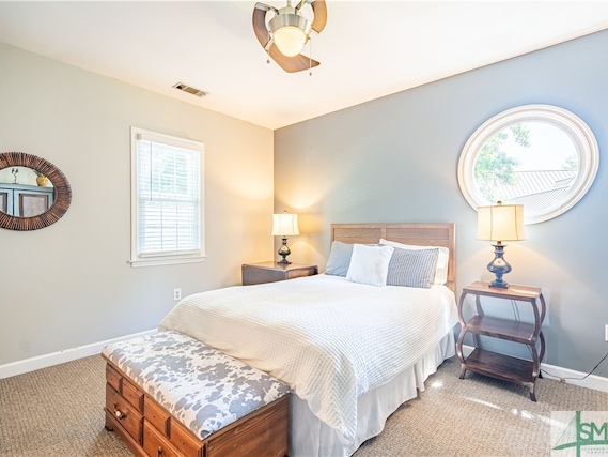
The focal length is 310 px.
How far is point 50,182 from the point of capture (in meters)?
2.78

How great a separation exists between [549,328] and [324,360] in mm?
2108

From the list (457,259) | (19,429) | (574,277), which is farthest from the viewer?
(457,259)

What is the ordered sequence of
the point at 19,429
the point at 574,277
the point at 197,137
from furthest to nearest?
the point at 197,137
the point at 574,277
the point at 19,429

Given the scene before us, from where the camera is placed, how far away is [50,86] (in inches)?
110

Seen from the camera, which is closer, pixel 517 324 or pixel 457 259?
pixel 517 324

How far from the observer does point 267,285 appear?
2.77m

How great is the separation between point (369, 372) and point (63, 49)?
3367 millimetres

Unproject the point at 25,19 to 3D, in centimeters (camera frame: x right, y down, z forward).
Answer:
(-197, -148, 228)

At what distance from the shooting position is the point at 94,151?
3033mm

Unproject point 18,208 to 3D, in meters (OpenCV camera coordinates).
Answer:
(-2.32, -0.17, 2.63)

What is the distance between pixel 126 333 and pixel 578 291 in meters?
4.05

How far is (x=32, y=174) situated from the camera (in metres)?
2.71

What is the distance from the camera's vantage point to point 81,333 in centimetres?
296

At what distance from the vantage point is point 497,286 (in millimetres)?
2374

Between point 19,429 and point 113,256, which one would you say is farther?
point 113,256

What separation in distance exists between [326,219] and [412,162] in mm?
1324

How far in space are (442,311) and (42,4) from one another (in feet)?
11.8

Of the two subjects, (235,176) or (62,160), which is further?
(235,176)

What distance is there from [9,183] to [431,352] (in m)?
3.63

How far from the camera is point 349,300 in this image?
2190 millimetres

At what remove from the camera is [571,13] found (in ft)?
6.64

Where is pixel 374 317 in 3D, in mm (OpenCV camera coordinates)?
(432, 539, 1856)
